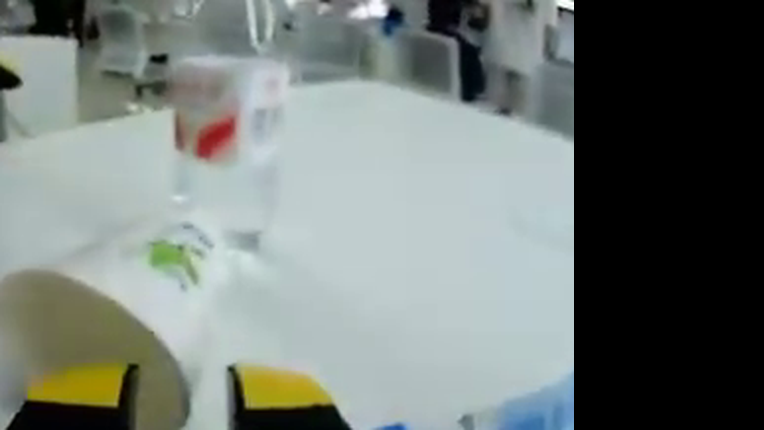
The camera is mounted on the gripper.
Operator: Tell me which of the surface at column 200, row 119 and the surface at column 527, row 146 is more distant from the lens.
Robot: the surface at column 527, row 146
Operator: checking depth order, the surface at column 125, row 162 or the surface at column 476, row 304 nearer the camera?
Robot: the surface at column 476, row 304
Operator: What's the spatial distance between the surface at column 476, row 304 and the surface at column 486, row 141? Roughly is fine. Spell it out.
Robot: forty-five centimetres
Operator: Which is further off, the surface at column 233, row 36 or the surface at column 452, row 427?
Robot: the surface at column 233, row 36
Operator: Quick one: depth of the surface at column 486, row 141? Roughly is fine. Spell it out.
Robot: sixty centimetres
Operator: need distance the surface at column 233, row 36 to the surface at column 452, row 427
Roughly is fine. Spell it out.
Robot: nineteen centimetres
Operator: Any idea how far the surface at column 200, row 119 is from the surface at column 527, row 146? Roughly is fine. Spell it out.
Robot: sixty-two centimetres
